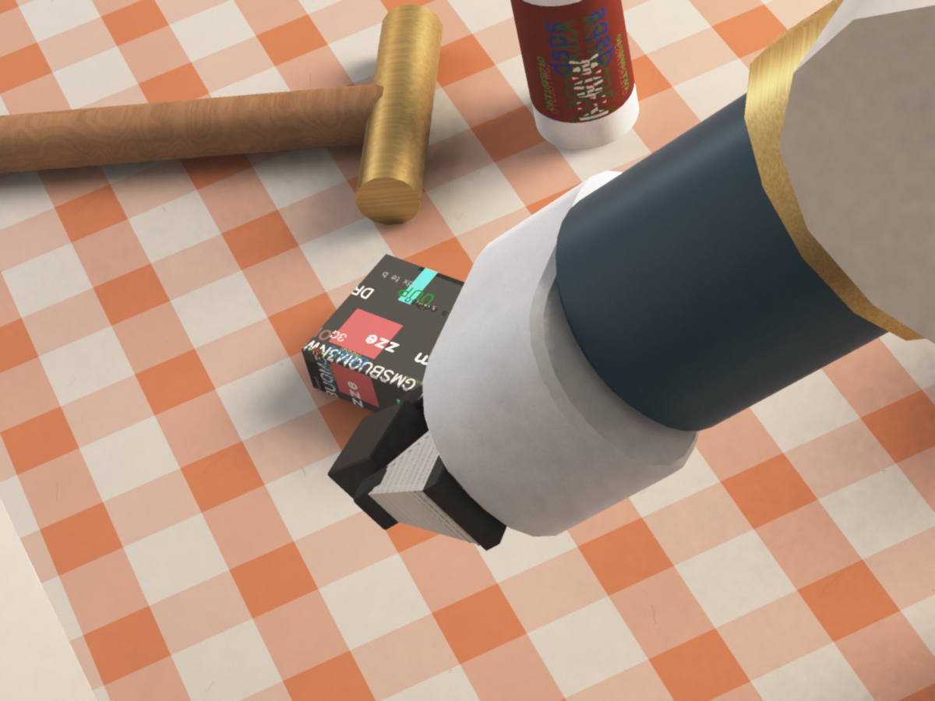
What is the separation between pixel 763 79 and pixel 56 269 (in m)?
0.54

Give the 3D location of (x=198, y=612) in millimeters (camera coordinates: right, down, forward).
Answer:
(-97, 95, 903)

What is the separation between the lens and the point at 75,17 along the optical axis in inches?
45.78

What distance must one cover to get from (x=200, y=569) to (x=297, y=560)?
36mm

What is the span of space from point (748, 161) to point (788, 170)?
0.100 feet

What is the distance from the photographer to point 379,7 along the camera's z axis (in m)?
1.13

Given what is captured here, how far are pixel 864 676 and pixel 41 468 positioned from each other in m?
0.33

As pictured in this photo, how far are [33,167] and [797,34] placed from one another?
584mm

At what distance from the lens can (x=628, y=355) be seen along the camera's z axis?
0.59m

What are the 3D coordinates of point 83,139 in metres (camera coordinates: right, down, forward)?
(-0.164, -0.090, 1.067)

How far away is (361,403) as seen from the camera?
956mm

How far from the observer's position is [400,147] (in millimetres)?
1021

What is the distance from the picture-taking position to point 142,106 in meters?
1.07

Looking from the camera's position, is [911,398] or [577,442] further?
[911,398]

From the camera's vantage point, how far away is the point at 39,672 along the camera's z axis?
805mm

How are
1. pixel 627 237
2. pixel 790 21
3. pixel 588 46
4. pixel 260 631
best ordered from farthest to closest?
pixel 790 21 → pixel 588 46 → pixel 260 631 → pixel 627 237

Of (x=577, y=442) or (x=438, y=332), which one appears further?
(x=438, y=332)

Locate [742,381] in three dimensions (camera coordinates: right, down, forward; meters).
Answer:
(0.065, 0.007, 0.588)

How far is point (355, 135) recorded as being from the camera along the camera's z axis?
105.0 centimetres

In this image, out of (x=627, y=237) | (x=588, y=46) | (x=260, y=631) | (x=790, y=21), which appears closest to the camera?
(x=627, y=237)

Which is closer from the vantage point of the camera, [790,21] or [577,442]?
[577,442]

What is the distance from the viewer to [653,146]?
1032mm

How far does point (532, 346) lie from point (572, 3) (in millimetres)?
416
